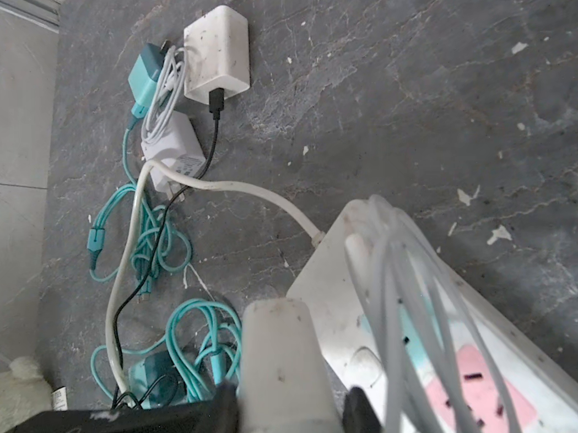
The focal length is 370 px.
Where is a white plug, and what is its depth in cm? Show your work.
Location: (216, 36)
Endpoints: (215, 8), (217, 88)
Size in pixels = √((217 − 215)² + (88 − 8)²) = 80 px
True size ≈ 6.1 cm
Depth = focal length × true size / size in pixels = 370 × 6.1 / 80 = 28.2 cm
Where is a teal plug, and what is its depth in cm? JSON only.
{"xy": [146, 70], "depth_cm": 35.9}
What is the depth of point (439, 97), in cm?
21.1
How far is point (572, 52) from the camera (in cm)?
17.5
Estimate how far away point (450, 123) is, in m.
0.206
